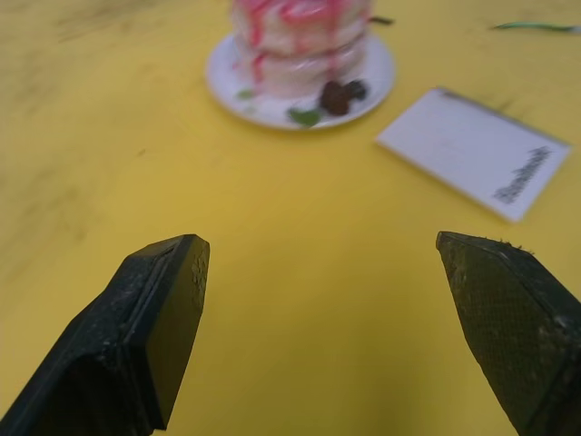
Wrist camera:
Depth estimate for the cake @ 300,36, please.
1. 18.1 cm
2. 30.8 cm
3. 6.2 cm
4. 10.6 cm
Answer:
1
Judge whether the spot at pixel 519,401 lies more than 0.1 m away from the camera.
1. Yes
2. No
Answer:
2
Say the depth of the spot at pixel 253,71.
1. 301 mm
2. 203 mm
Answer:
2
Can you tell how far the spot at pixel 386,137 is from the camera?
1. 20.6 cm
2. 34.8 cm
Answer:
1
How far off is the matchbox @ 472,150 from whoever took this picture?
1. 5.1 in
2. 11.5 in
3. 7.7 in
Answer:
3
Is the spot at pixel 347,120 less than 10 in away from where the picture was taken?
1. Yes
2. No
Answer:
1
